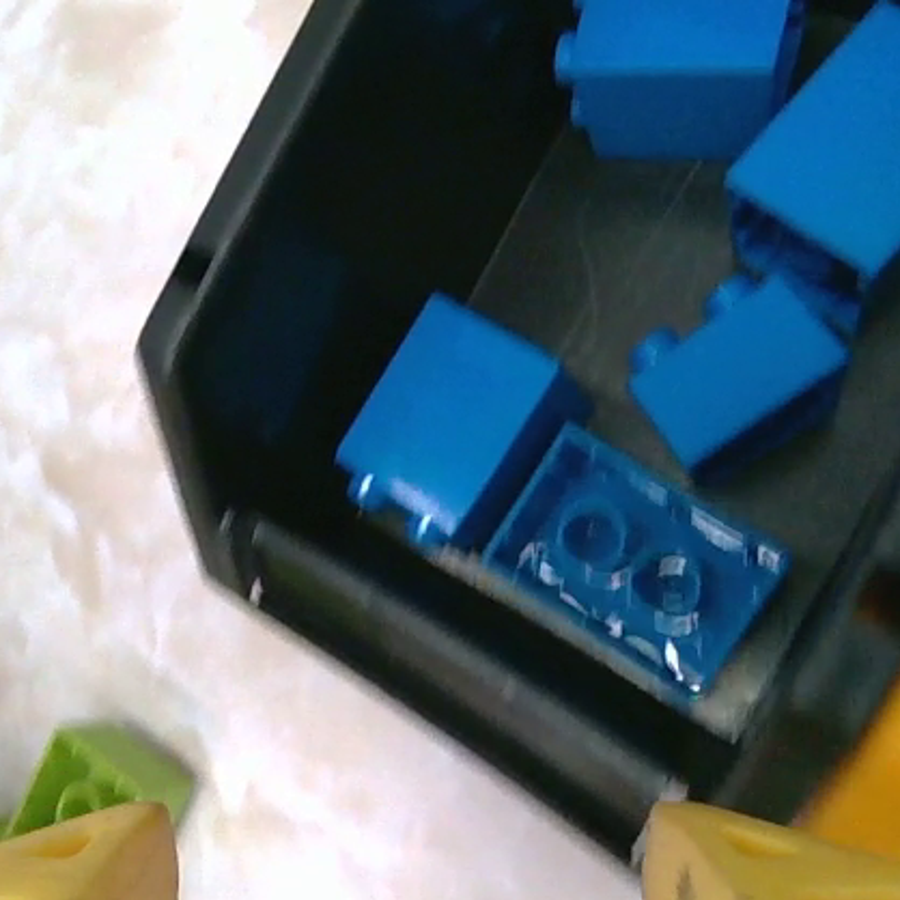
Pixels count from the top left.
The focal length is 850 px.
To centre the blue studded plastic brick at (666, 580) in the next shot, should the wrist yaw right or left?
right
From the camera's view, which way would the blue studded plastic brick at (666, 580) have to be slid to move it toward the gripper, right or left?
left
